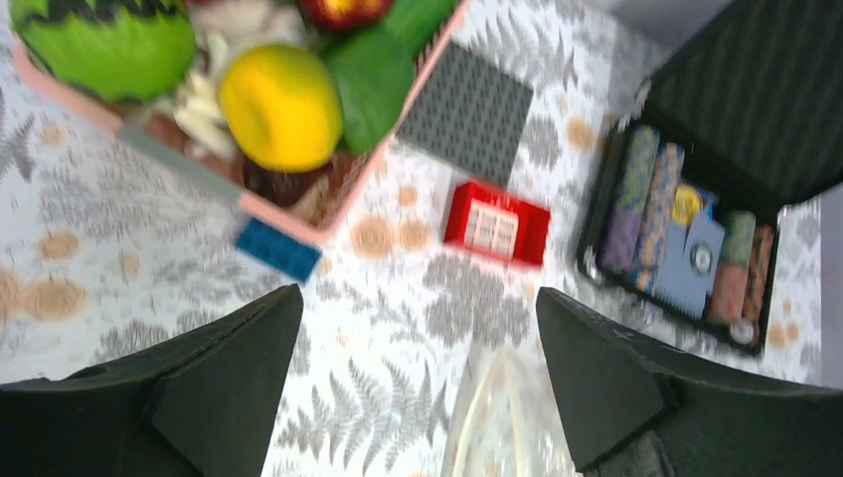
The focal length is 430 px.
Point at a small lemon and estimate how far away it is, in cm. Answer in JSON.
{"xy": [279, 96], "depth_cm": 22.7}
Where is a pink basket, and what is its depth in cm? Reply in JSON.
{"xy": [314, 234], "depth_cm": 29.2}
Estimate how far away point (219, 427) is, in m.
0.091
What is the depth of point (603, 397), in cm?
9.5
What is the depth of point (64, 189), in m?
0.309
